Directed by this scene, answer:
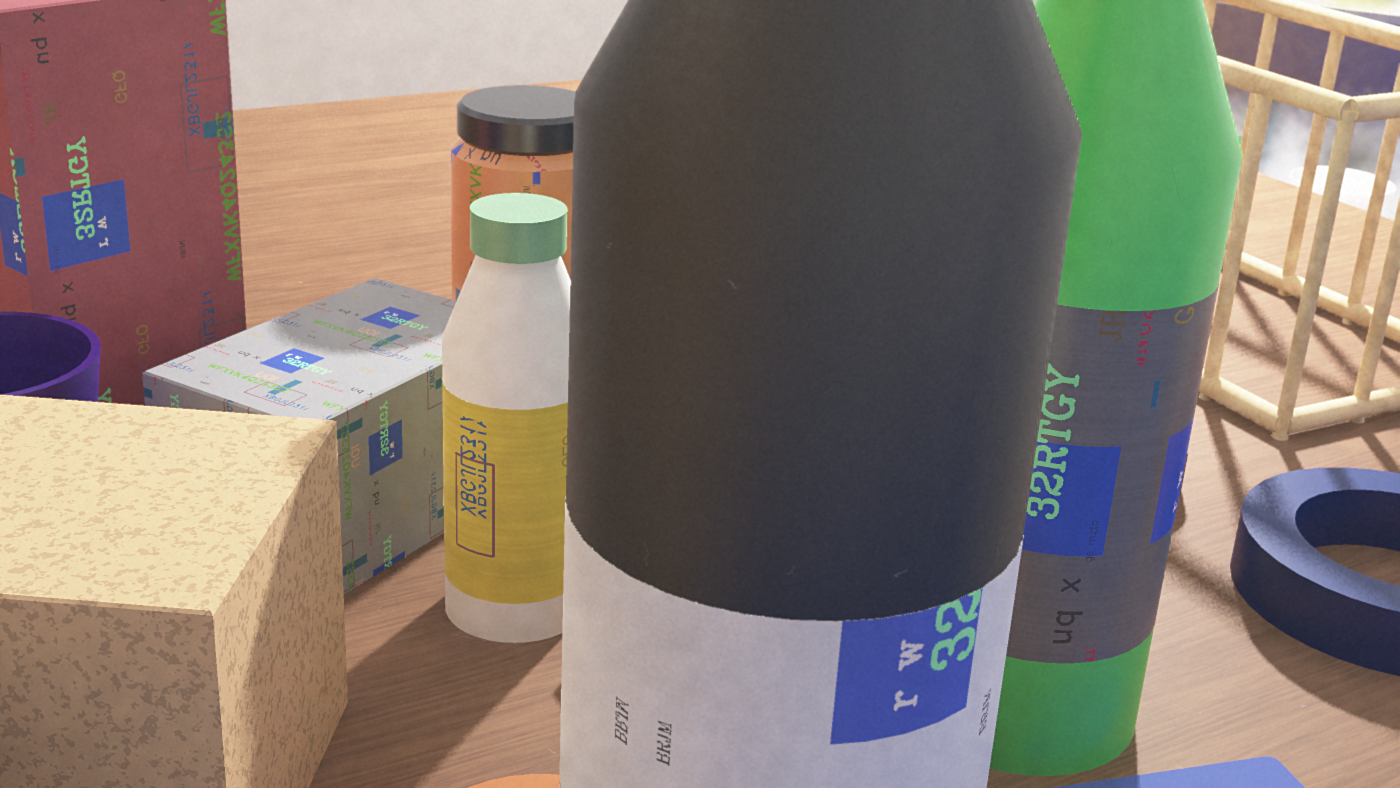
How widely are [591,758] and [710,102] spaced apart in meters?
0.132

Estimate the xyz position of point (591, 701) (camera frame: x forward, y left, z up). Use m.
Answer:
(0.315, 0.020, -0.058)

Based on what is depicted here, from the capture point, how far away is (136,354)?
0.614 metres

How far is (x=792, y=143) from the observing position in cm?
25.4

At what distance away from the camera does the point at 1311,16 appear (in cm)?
86.0

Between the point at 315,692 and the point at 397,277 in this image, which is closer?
the point at 315,692

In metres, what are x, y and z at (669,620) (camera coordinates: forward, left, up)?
(0.292, 0.005, -0.039)

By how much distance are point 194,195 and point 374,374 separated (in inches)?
4.05

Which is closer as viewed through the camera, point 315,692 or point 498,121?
point 315,692

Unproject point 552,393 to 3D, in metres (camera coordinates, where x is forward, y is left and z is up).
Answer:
(0.524, 0.046, 0.000)

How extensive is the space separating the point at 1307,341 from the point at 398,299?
0.382m

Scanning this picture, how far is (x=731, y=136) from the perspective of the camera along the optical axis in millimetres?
257

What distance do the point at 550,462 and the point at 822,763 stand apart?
25.0 cm

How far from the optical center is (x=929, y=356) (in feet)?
0.881

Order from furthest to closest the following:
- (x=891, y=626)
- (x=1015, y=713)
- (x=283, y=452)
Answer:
(x=1015, y=713)
(x=283, y=452)
(x=891, y=626)

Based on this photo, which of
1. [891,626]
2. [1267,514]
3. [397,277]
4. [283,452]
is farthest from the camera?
[397,277]

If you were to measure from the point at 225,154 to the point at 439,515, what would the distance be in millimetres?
154

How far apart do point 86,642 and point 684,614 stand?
0.173 metres

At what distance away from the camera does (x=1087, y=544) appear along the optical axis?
473 mm

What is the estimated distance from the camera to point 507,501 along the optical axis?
53.5cm

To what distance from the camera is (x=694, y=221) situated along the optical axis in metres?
0.263

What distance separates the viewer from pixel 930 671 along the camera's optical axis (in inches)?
11.69

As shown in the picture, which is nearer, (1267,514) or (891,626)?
(891,626)
